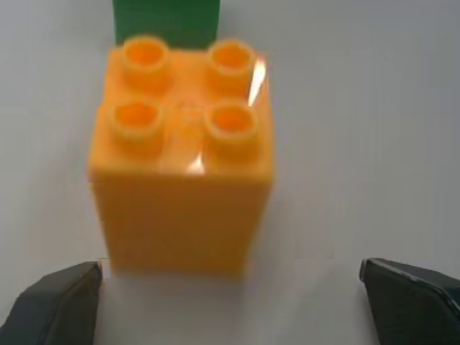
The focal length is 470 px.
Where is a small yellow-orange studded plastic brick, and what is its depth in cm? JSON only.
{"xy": [182, 159], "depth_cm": 7.7}
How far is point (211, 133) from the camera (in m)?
0.074
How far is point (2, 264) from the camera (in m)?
0.102
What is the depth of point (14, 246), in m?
0.104
